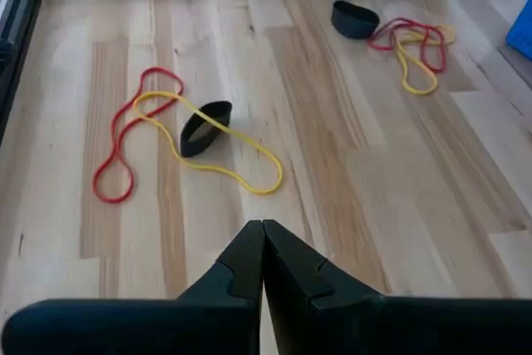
claw alignment to the blue basket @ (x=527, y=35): 29.4 centimeters to the right, then 8.4 centimeters up
distance from camera to the blue basket: 33.1 centimeters
